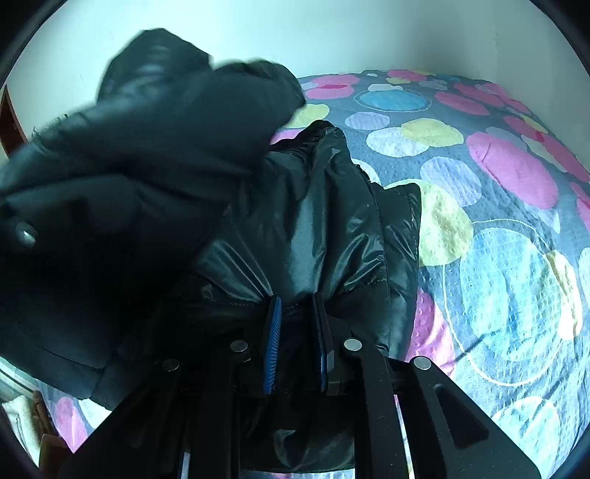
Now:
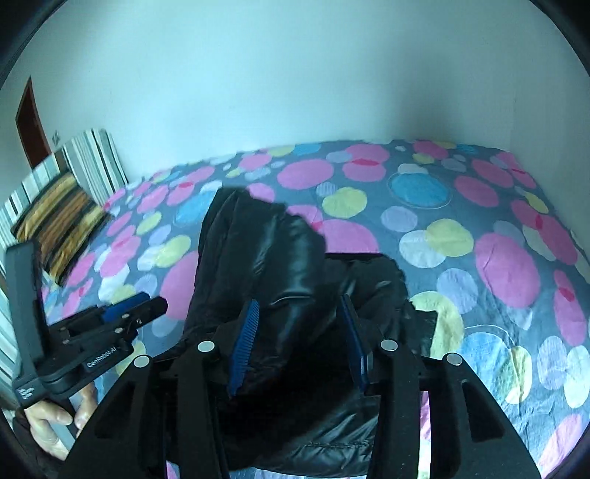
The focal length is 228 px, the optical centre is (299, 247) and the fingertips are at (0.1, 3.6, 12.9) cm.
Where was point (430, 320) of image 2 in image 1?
[409, 195]
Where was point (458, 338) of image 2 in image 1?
[466, 234]
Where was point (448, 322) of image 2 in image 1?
[446, 216]
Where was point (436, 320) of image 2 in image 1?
[420, 201]
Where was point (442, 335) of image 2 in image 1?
[439, 233]
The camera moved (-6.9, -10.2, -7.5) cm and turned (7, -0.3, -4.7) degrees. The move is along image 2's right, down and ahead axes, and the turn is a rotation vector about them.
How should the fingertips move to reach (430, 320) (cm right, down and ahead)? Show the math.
Match in image 1: (409, 195)
Lens distortion: too large to triangulate
Estimated depth ≈ 23.2 cm
Right of the camera ≈ 15.9 cm
Down from the camera ≈ 8.8 cm
From the fingertips = (right, down, depth) - fingertips = (15.9, 8.8, 23.2) - (0.1, 3.6, 12.9) = (15.8, 5.2, 10.3) cm
Is that point where the fingertips would close? no
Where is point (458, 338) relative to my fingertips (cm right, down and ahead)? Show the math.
Match in image 1: (466, 234)
Lens distortion: too large to triangulate
Estimated depth ≈ 23.0 cm
Right of the camera ≈ 21.2 cm
Down from the camera ≈ 12.1 cm
From the fingertips = (right, down, depth) - fingertips = (21.2, 12.1, 23.0) - (0.1, 3.6, 12.9) = (21.1, 8.5, 10.1) cm
Is that point where the fingertips would close? no
